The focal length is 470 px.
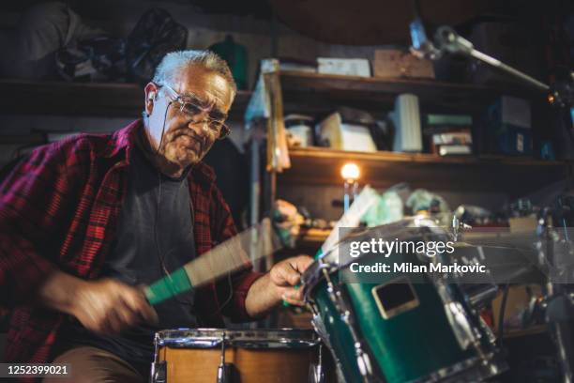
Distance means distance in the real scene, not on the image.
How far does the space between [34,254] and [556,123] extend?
2.87m

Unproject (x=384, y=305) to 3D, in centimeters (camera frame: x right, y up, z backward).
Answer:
(22, -26, -106)

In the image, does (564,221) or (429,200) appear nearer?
(564,221)

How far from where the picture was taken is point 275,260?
2.89 meters

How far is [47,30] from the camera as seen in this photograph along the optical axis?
273cm

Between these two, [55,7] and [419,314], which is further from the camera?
[55,7]

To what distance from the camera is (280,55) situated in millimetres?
2840

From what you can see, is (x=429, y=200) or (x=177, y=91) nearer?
(x=177, y=91)

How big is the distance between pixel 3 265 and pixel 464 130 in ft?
8.17

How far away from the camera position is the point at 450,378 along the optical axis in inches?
39.1

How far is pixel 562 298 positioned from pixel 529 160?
1882mm

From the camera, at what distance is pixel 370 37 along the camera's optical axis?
5.24 ft

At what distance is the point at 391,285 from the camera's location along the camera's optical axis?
1.06m

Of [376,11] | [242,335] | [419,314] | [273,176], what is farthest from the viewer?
[273,176]

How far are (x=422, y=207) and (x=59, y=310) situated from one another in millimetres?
2125

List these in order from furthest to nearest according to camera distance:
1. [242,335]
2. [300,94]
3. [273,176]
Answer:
[300,94] > [273,176] > [242,335]

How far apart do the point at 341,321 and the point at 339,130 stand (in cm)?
177

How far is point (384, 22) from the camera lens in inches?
60.2

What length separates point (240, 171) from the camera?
9.27 ft

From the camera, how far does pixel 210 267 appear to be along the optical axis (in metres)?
1.78

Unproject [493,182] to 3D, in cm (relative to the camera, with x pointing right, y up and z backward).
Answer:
(142, 6, -322)

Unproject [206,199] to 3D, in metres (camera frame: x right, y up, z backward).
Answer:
(-0.33, -0.03, -1.93)

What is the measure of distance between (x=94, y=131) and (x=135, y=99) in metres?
0.38
